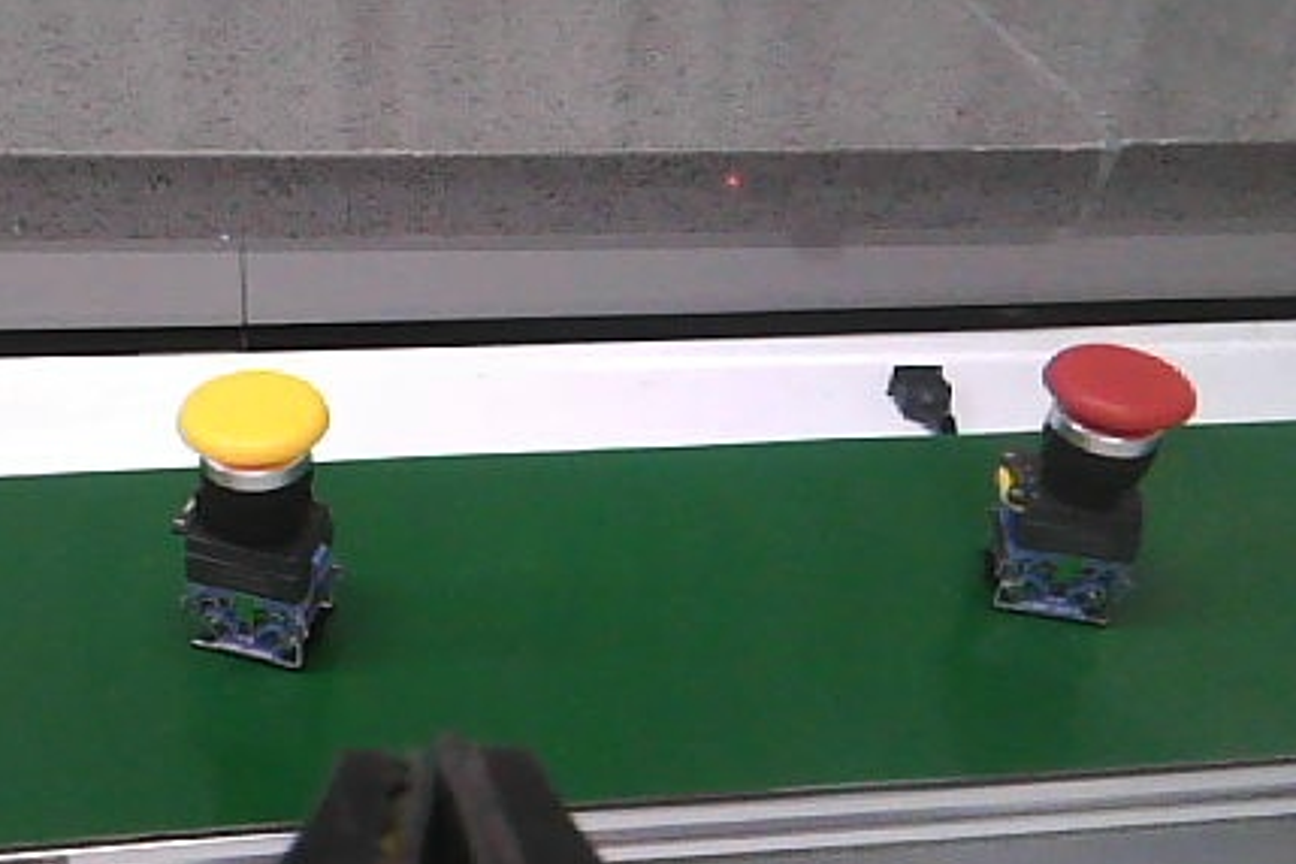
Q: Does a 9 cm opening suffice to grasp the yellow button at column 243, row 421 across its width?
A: yep
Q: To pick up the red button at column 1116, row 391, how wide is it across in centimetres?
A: 3.6
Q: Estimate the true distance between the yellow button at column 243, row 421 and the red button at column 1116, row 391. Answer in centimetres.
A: 22.9
